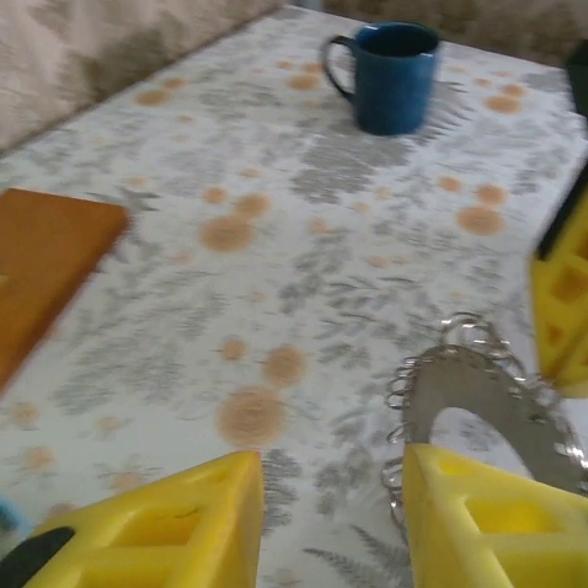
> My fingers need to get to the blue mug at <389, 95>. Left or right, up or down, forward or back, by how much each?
Right: 2.4 inches, up: 1.8 inches and forward: 17.2 inches
